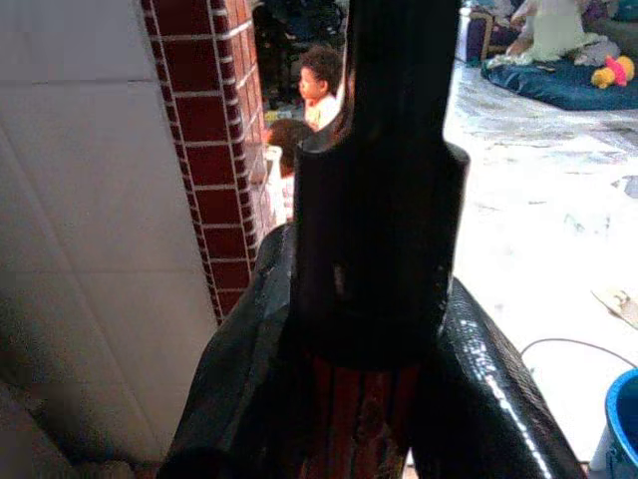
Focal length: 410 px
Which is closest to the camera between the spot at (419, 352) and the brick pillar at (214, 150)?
The spot at (419, 352)
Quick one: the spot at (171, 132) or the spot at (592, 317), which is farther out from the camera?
The spot at (592, 317)
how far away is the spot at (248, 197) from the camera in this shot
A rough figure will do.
462 mm
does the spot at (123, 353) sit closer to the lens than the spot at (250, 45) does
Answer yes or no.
No
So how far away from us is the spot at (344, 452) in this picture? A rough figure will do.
68 mm
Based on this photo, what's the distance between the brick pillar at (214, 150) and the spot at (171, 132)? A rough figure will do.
45 mm
